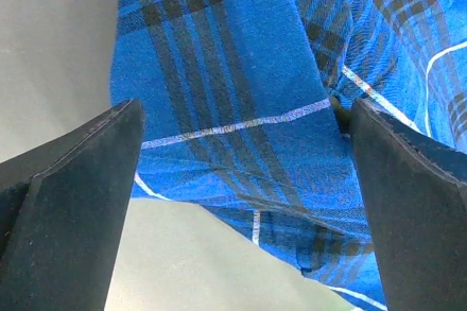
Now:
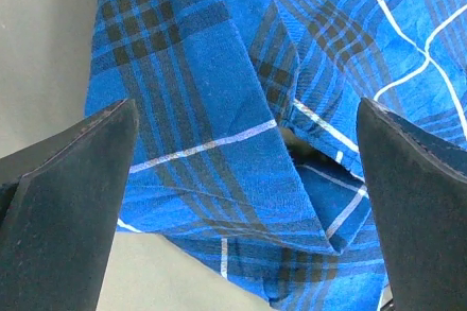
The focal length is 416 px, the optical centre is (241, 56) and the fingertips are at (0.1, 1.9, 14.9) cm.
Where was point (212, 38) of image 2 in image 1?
[260, 1]
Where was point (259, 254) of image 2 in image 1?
[293, 223]
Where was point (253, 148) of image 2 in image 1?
[301, 129]
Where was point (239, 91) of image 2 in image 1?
[288, 65]
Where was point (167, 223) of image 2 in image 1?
[200, 194]
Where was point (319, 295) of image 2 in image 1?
[354, 267]
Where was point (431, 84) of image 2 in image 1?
out of view
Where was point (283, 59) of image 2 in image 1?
[335, 21]
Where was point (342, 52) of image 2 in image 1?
[399, 13]
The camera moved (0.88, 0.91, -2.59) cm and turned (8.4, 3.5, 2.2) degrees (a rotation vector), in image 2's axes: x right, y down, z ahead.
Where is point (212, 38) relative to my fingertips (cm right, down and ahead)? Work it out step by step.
Match in image 1: (260, 1)
Lens distortion: small
Without the rotation = (260, 1) rotated by (-8.4, -3.5, -2.2) degrees = (234, 62)
Disparity in y = 62 - 38 = 24 px
Pixels from centre = 62 - 56 = 6 px
Depth = (focal length × move down - pixels from centre × move ahead) / disparity = (416 × 0.91 - 6 × (-2.59)) / 24 = (378.56 - (-15.54)) / 24 = 394.1 / 24 = 16.4 cm
Right of the camera = (x - centre x) × depth / focal length = (212 - 241) × 16.4 / 416 = -1.1 cm
Down from the camera = (y - centre y) × depth / focal length = (38 - 56) × 16.4 / 416 = -0.7 cm
Offset = (right, down, depth) - fingertips = (-1.1, -0.7, 16.4) - (0.1, 1.9, 14.9) = (-1.2, -2.6, 1.5) cm
Between the fingers? no
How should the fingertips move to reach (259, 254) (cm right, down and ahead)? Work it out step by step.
Match in image 1: (293, 223)
Lens distortion: small
Without the rotation = (293, 223) rotated by (-8.4, -3.5, -2.2) degrees = (278, 296)
Disparity in y = 296 - 254 = 42 px
Pixels from centre = 296 - 56 = 240 px
Depth = (focal length × move down - pixels from centre × move ahead) / disparity = (416 × 0.91 - 240 × (-2.59)) / 42 = (378.56 - (-621.6)) / 42 = 1000.16 / 42 = 23.8 cm
Right of the camera = (x - centre x) × depth / focal length = (259 - 241) × 23.8 / 416 = 1.0 cm
Down from the camera = (y - centre y) × depth / focal length = (254 - 56) × 23.8 / 416 = 11.3 cm
Offset = (right, down, depth) - fingertips = (1.0, 11.3, 23.8) - (0.1, 1.9, 14.9) = (0.9, 9.4, 8.9) cm
Between the fingers? no
